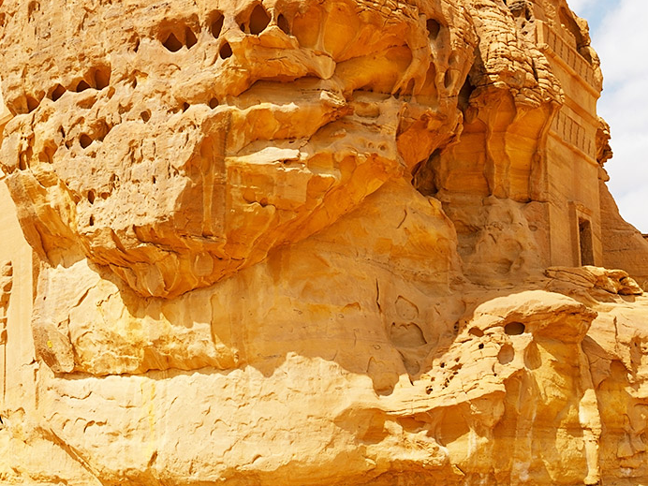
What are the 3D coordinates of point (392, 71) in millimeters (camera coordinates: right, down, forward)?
(796, -2005, 13074)

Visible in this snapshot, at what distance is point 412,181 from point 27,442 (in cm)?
597

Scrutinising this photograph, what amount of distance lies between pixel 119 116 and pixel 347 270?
10.3ft

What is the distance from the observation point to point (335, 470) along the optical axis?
11941 mm

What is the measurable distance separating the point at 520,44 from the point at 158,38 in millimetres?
5870

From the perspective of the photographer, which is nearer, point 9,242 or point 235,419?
point 235,419

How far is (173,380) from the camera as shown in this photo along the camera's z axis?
1252cm

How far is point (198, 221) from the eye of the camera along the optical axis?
1195cm

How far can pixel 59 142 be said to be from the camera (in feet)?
42.8

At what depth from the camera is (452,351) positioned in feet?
42.1

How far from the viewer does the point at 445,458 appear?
40.0ft

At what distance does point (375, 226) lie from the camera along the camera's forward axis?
13320 millimetres

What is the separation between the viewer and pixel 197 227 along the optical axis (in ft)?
39.2

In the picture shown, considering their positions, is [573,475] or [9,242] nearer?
[573,475]

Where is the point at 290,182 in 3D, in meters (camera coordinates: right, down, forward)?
(-0.36, -0.66, 11.98)

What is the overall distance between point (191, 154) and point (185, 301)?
1760 mm

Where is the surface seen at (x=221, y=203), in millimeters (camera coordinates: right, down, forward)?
(-1114, -427, 12028)

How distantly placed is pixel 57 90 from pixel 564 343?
260 inches

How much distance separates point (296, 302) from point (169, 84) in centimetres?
281

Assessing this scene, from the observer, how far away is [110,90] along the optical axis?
41.5 feet
